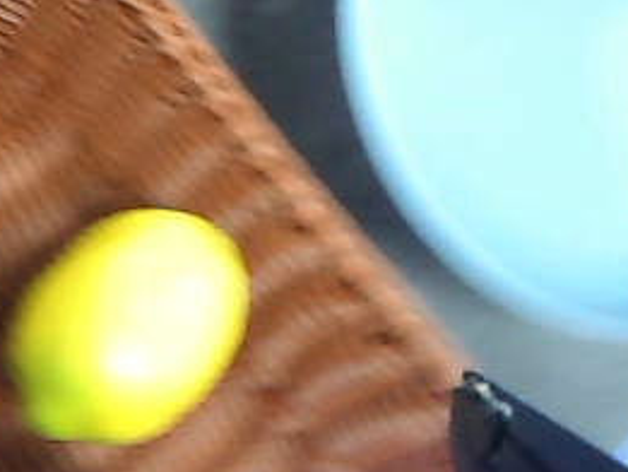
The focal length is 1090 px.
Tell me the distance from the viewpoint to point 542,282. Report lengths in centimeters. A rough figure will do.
Roughly 40 centimeters from the viewpoint.

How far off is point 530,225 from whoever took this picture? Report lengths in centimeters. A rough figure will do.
I'd estimate 42 centimeters.

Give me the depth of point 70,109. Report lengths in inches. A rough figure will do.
The camera is 14 inches from point 70,109.

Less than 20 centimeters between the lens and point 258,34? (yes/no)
no

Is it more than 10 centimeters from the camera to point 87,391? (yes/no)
yes

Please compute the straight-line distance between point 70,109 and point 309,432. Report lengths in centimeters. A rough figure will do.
Looks like 13 centimeters.

